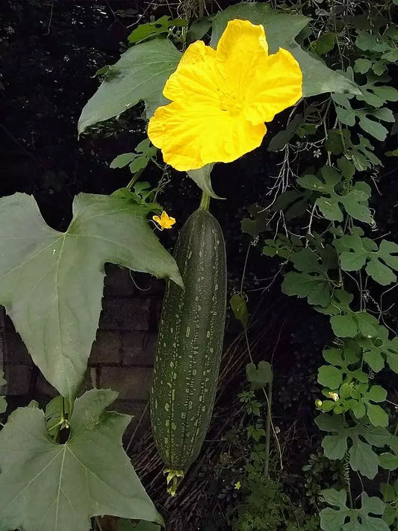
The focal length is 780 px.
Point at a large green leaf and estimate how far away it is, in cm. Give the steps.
Location: (132, 82)
Edge pixels: (78, 129), (175, 46)
Apparent size = sqrt((175 - 78)^2 + (129 - 46)^2) = 128 px
Actual size ≈ 9.8 cm
Distance = focal length * actual size / apparent size = 780 * 9.8 / 128 = 59.7 cm
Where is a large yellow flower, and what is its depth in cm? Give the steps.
Location: (224, 98)
Edge pixels: (163, 154), (282, 48)
Apparent size = sqrt((282 - 163)^2 + (154 - 48)^2) = 159 px
Actual size ≈ 11.2 cm
Distance = focal length * actual size / apparent size = 780 * 11.2 / 159 = 54.9 cm
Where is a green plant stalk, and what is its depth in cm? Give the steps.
Location: (268, 430)
Edge pixels: (266, 477), (271, 379)
Apparent size = sqrt((271 - 266)^2 + (477 - 379)^2) = 98 px
Actual size ≈ 12.0 cm
Distance = focal length * actual size / apparent size = 780 * 12.0 / 98 = 95.5 cm
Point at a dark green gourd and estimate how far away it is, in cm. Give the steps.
Location: (189, 345)
Edge pixels: (171, 493), (207, 210)
Apparent size = sqrt((207 - 171)^2 + (493 - 210)^2) = 285 px
Actual size ≈ 24.5 cm
Distance = focal length * actual size / apparent size = 780 * 24.5 / 285 = 67.1 cm
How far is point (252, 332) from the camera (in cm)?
101.8
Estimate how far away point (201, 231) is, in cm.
65.5
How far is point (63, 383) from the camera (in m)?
0.52
